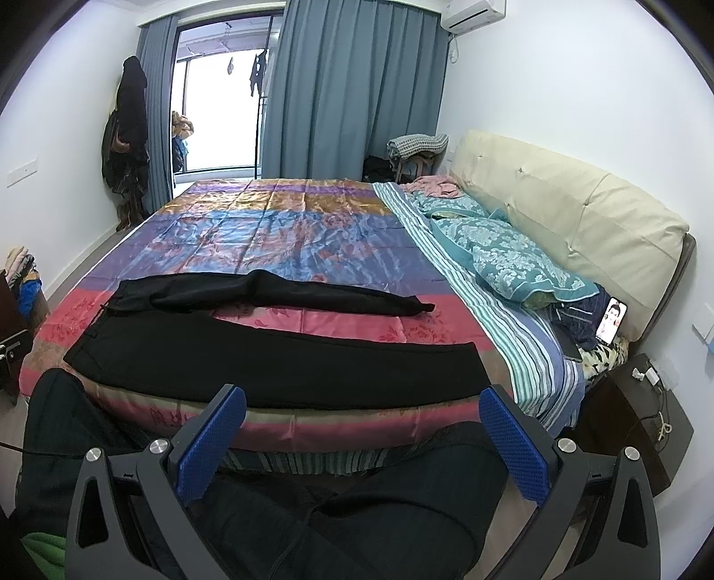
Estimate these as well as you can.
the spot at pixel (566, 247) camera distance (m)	0.840
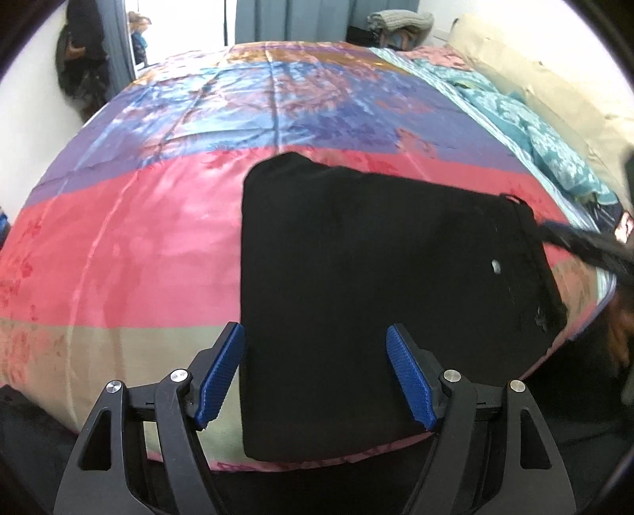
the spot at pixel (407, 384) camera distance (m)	0.086
